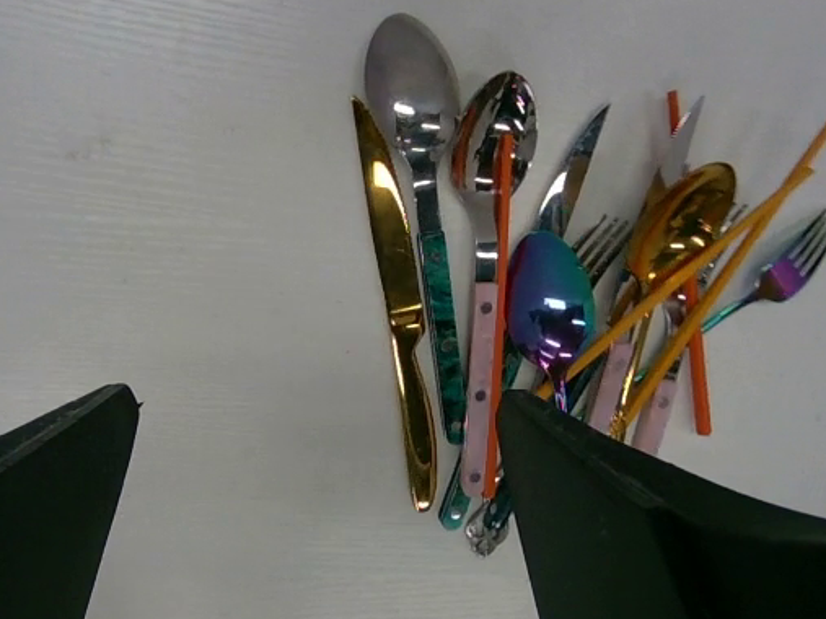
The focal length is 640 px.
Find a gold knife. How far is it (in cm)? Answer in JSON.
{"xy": [398, 269], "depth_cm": 30.8}
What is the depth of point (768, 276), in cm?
32.5
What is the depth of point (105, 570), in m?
0.34
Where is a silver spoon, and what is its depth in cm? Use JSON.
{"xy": [408, 72], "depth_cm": 28.1}
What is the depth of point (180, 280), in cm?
29.8
